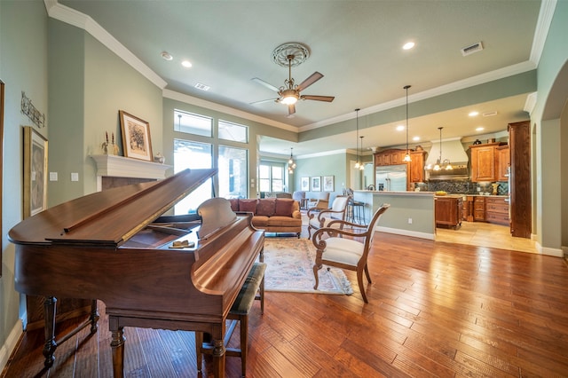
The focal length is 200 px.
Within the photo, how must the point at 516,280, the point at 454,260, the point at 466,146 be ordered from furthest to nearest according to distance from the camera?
the point at 466,146
the point at 454,260
the point at 516,280

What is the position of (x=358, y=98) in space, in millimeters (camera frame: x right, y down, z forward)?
(1765, -2145, 4875)

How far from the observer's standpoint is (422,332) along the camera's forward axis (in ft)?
5.68

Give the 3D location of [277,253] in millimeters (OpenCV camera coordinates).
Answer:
(-119, 1154, 3672)

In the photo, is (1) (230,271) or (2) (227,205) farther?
(2) (227,205)

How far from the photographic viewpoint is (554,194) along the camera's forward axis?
340cm

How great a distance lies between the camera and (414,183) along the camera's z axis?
770cm

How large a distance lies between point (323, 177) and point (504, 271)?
734 centimetres

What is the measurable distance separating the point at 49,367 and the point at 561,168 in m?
6.70

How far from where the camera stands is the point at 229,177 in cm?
594

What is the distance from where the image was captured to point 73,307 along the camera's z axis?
1.91m

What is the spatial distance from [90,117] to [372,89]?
4.95m

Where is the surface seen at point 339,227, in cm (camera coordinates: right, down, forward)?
(110, 77, 407)

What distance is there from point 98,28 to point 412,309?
5.18 metres

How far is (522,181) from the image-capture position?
4.38m

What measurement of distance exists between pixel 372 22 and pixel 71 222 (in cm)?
362

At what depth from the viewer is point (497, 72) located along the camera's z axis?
3.70 meters

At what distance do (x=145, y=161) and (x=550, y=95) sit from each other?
6188mm

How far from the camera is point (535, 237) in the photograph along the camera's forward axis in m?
4.16

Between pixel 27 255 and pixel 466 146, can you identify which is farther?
pixel 466 146

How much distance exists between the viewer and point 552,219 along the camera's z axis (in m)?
3.45

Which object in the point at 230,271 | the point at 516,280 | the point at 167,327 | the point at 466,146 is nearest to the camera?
the point at 167,327
